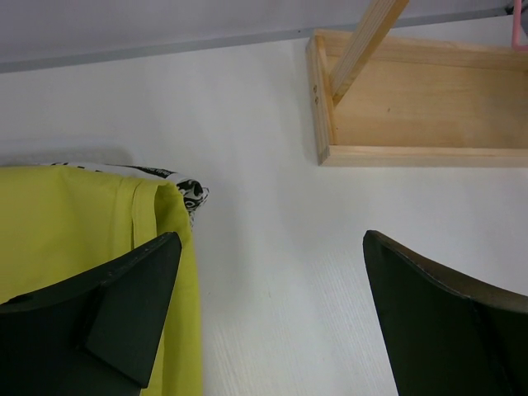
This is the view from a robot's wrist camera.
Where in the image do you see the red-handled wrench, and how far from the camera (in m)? I don't see the red-handled wrench anywhere in the frame.
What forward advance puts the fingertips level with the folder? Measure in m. I don't see any folder in this image.
Where in the image can you see the black-and-white patterned cloth? x=189, y=191
